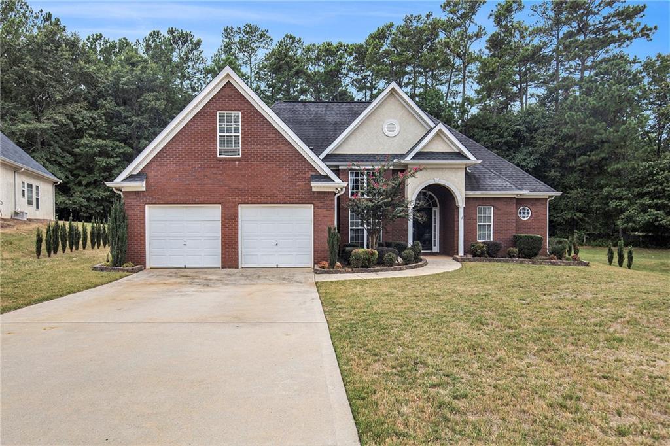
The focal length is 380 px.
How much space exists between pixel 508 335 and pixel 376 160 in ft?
43.2

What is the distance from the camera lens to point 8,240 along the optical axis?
53.9 ft

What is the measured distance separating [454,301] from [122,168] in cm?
3722

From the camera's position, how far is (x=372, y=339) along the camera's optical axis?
17.6 ft

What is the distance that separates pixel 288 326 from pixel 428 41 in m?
43.2

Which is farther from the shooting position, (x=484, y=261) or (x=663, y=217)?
(x=663, y=217)

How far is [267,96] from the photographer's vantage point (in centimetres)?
4444

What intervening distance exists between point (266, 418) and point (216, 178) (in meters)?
11.4

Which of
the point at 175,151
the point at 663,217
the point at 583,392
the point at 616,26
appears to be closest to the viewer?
the point at 583,392

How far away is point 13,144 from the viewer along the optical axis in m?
24.9

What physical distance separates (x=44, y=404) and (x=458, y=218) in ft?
54.2

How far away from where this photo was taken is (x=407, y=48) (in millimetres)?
41750

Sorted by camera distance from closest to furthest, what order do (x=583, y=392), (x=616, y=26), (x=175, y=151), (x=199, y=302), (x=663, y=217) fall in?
(x=583, y=392) < (x=199, y=302) < (x=175, y=151) < (x=663, y=217) < (x=616, y=26)

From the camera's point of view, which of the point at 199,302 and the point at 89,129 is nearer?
the point at 199,302

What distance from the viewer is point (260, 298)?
28.1ft

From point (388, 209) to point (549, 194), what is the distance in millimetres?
9354

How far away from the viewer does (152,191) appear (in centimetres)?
1338

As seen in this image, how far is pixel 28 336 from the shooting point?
219 inches

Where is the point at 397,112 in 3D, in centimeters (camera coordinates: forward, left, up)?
(1864, -310, 550)

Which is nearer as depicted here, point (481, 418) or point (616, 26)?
point (481, 418)

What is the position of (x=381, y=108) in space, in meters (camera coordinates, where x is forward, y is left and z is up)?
(18.59, -2.31, 5.68)

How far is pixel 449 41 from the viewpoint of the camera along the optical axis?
39812mm

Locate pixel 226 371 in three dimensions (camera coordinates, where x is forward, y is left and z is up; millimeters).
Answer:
(4285, 1234, -1696)
